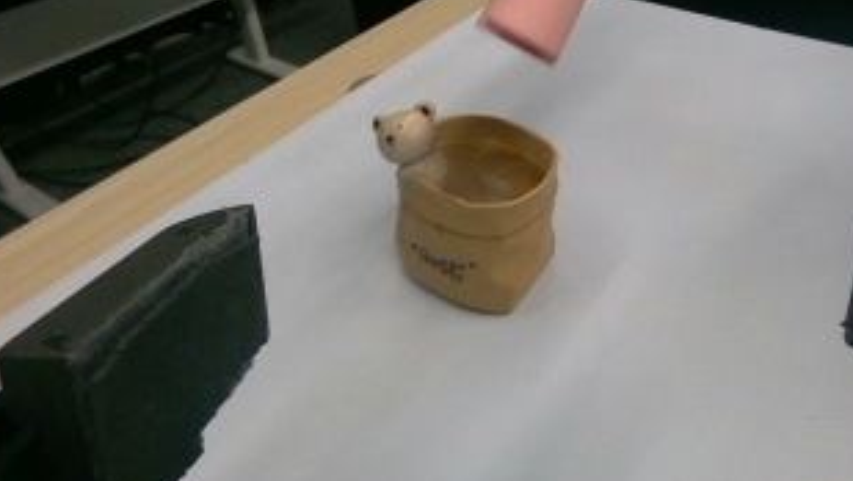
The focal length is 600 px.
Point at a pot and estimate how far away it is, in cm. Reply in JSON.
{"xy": [476, 211], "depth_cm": 26.6}
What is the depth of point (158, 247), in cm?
7.1
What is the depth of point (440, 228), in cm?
28.1
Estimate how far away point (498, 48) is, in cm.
54.9
